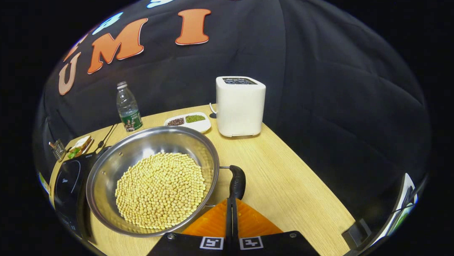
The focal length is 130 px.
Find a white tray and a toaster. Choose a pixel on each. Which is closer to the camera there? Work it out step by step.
White tray: at (200, 126), depth ~ 38.6 cm
Toaster: at (239, 90), depth ~ 26.9 cm
Compare the depths: 26.9 < 38.6
Closer: toaster
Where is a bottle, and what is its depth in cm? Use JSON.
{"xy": [126, 101], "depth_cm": 25.0}
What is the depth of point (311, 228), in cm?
13.6
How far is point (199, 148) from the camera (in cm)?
24.8
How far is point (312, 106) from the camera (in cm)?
54.0
